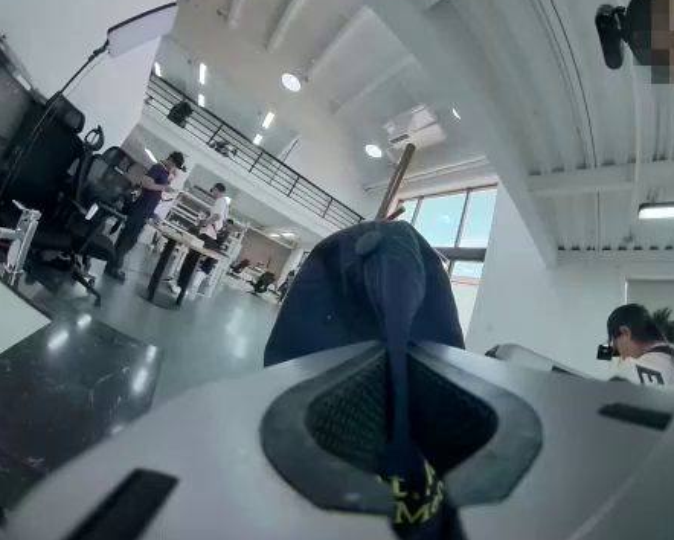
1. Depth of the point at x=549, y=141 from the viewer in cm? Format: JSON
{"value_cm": 124}
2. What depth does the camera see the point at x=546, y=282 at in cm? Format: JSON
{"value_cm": 280}
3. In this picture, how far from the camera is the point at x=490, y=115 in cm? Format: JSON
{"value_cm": 120}
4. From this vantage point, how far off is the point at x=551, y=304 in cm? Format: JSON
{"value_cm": 269}
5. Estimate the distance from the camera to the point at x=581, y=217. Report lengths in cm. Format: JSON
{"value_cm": 180}
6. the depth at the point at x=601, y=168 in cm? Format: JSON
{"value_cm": 109}
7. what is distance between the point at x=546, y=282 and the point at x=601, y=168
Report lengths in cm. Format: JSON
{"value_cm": 230}
